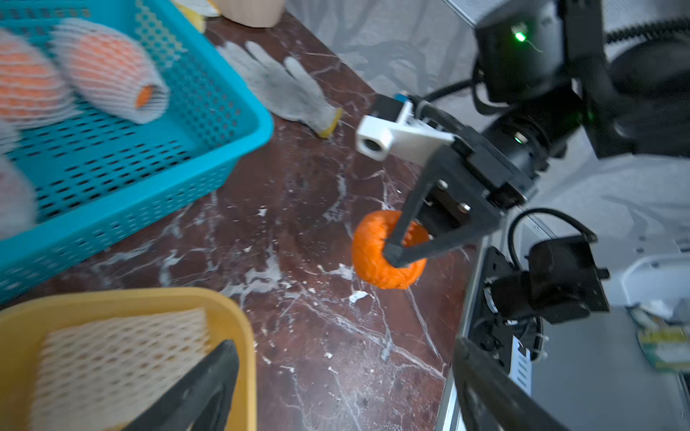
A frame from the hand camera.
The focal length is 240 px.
- The white glove at pixel <288, 92>: still ahead of the fingertips after they advance 80 centimeters in the direction they face? Answer yes or no.
- No
- How far ahead, along the approach direction, is the yellow tray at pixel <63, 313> from the gripper fingers (cm)?
- 5.2 centimeters
- L/R offset to the yellow tray from the tips (cm)?
- Left by 18.4 centimeters
- is the gripper right of the white glove at pixel <288, 92>
Answer yes or no.
- Yes
- Looking through the gripper camera, what's the vertical distance between the gripper's aim line and the white glove at pixel <288, 92> (cm)?
- Up by 7.6 centimeters
